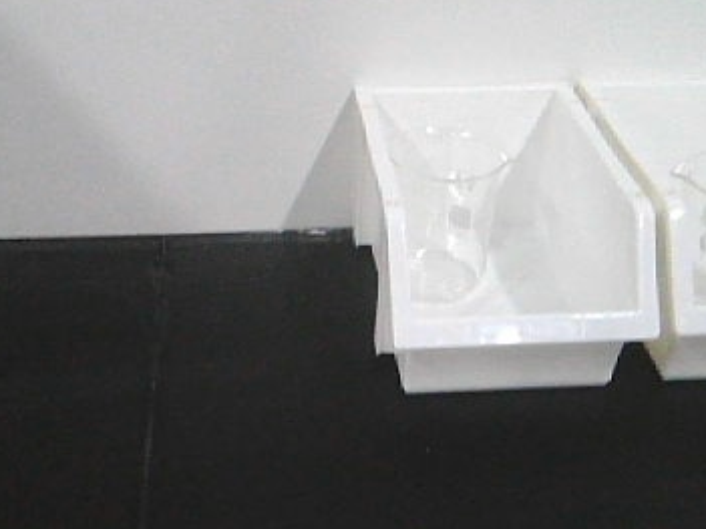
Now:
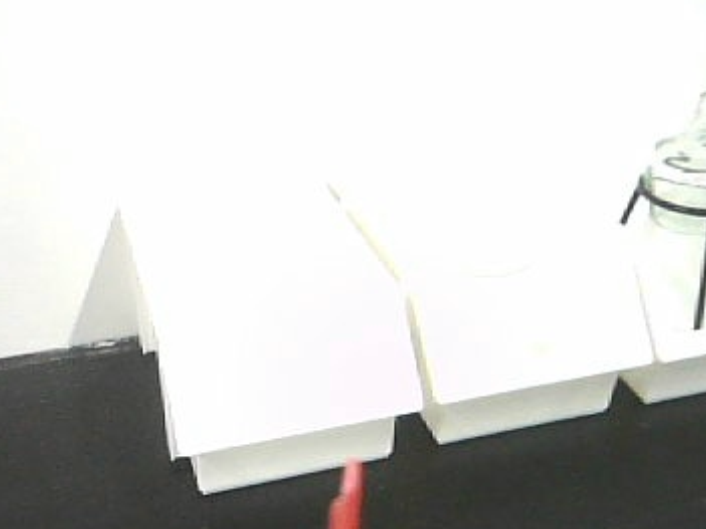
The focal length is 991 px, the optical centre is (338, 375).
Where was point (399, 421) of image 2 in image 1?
[625, 348]
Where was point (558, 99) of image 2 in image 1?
out of view
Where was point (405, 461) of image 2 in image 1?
[623, 393]
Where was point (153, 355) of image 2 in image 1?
[368, 248]
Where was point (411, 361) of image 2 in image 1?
[652, 282]
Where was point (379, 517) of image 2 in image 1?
[590, 446]
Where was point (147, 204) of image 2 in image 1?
[384, 88]
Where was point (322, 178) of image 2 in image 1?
[572, 80]
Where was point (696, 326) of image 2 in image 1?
out of view
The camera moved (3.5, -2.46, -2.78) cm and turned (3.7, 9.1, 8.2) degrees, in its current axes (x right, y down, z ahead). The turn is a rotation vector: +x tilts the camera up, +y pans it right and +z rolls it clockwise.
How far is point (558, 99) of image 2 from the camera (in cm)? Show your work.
Same point in image 1: out of view, so can't triangulate
Estimated depth ≈ 79.5 cm
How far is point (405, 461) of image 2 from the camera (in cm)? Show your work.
Same point in image 1: (623, 393)
Lens distortion: small
Without the rotation = (623, 393) rotated by (-3.7, -9.1, -8.2) degrees = (464, 427)
Parallax in x = 464 - 405 = 59 px
Pixels from centre = 464 - 338 = 126 px
Depth = (focal length · move right - pixels from centre · move ahead) / parallax = (991 · 3.5 - 126 · (-2.78)) / 59 = (3468.5 - (-350.28)) / 59 = 3818.78 / 59 = 64.7 cm
